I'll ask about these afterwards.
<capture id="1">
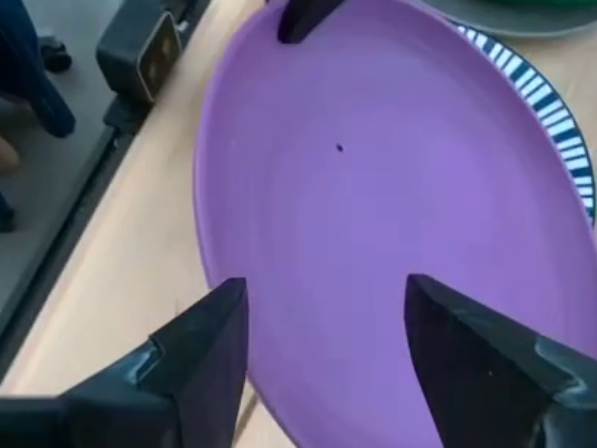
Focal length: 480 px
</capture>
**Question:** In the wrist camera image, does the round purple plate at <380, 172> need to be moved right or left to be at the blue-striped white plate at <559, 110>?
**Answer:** Right.

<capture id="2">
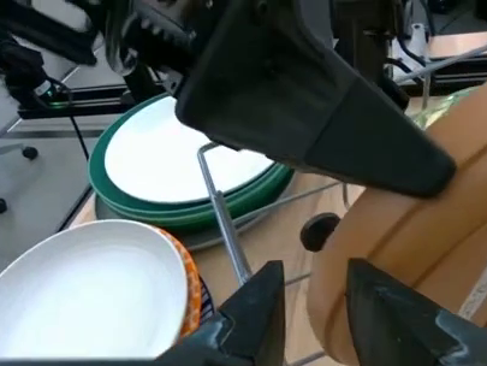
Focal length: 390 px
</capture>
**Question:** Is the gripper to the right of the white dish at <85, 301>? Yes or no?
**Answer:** Yes.

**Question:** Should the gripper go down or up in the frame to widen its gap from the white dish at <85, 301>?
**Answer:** Up.

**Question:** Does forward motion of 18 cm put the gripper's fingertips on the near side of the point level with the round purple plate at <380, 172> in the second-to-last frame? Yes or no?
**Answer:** No.

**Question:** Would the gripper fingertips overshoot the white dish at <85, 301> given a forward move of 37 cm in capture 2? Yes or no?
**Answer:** Yes.

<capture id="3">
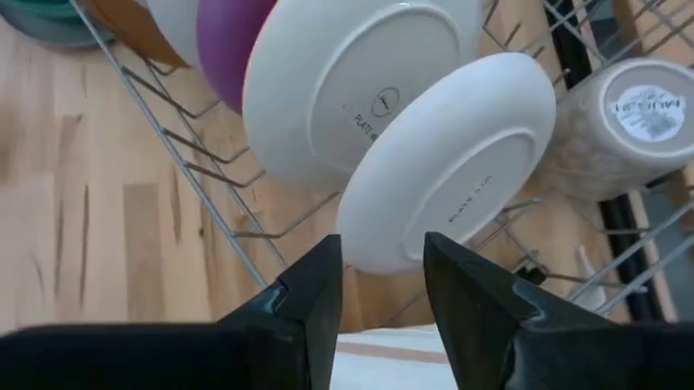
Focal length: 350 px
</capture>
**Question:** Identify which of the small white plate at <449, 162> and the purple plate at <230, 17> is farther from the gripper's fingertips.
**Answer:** The purple plate.

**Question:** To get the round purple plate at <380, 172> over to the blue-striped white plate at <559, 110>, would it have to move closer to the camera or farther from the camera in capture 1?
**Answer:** Farther.

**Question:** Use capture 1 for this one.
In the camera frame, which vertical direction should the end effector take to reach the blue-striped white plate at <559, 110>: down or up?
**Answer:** Up.

